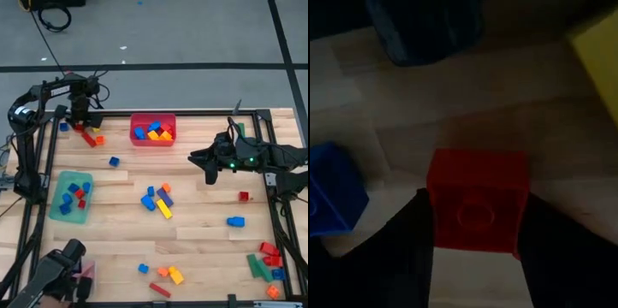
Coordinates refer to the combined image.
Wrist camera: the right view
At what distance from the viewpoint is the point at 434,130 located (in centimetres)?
10.2

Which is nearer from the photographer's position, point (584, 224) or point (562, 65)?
point (562, 65)

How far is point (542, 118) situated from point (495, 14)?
1.43 inches

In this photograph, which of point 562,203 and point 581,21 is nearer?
point 581,21

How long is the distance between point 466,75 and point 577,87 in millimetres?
35

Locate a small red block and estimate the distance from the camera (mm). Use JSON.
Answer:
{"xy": [475, 201], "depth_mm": 91}

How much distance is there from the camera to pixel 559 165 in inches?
4.08

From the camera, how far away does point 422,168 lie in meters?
0.113

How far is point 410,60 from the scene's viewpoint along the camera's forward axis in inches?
2.46

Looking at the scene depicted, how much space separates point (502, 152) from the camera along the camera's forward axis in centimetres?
10.3

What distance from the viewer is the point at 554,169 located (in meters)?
0.105

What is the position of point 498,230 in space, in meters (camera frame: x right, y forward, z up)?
(0.012, 0.096, -0.026)

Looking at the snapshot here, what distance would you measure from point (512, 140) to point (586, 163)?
28 mm

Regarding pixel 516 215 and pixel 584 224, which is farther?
pixel 584 224

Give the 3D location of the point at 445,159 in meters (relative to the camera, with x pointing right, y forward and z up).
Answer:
(-0.007, 0.100, -0.002)

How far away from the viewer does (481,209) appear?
0.306 feet

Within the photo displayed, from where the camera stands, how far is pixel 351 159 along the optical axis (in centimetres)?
11.6

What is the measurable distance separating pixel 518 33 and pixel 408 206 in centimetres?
6.2
